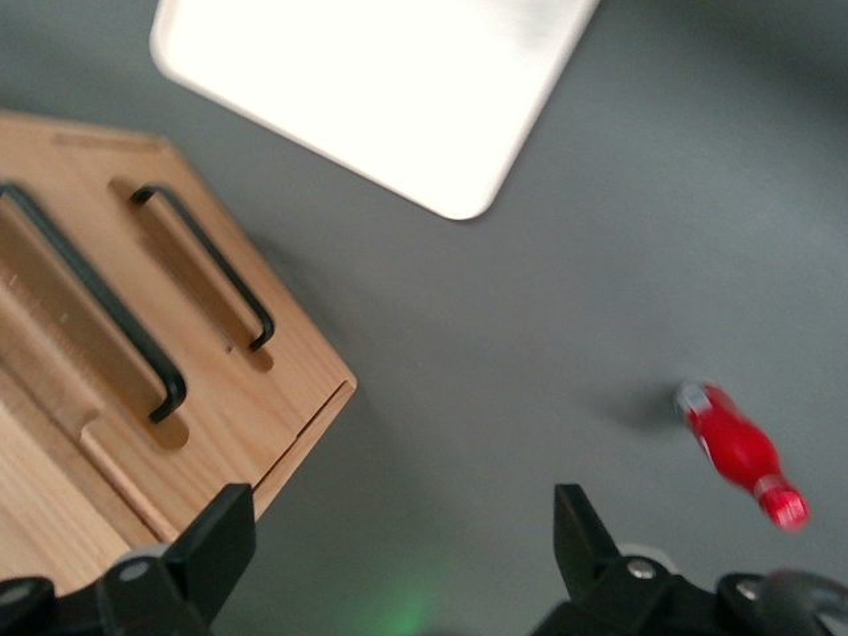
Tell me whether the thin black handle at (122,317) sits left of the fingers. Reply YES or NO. YES
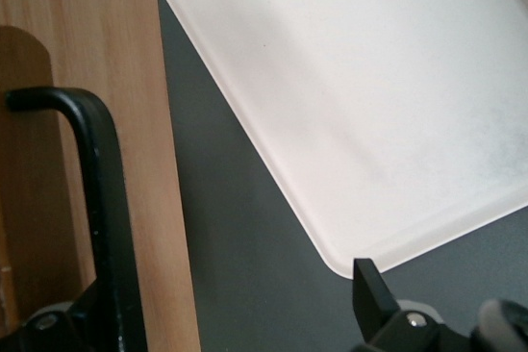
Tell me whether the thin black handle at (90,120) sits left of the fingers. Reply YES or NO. YES
